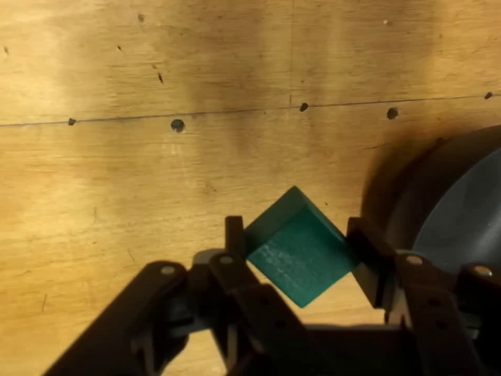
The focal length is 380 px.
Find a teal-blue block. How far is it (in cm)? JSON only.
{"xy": [299, 252], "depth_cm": 14.7}
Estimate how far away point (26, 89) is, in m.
0.24
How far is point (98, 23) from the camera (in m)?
0.23
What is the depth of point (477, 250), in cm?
33.2
